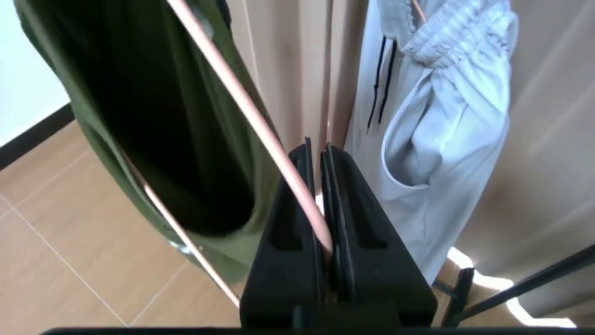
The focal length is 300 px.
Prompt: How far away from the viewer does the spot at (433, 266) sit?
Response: 17.1 inches

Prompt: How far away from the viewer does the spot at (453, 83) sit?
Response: 11.1 inches

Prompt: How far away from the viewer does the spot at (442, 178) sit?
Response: 12.5 inches

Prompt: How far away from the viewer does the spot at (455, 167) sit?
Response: 11.7 inches

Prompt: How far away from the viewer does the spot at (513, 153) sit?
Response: 25.2 inches

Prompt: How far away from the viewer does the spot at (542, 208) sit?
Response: 28.0 inches

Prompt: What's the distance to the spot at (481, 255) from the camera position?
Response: 38.9 inches

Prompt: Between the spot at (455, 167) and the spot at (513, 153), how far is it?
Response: 18.1 inches

